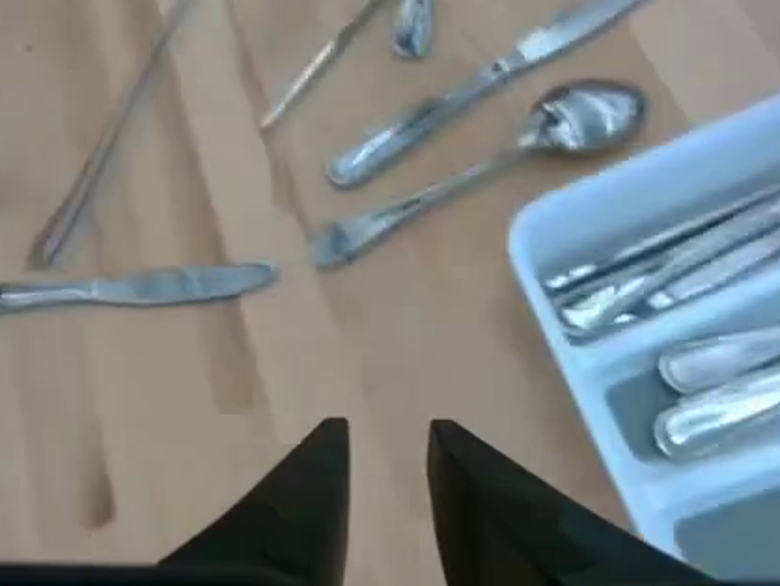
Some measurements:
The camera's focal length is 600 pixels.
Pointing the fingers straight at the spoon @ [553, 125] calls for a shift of 9.8 cm to the right and 4.8 cm up.
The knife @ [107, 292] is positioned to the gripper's left.
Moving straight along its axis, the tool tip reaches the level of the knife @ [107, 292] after 23.3 cm.
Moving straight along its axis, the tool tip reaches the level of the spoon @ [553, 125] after 21.8 cm.
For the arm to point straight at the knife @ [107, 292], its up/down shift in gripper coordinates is 4.2 cm down.
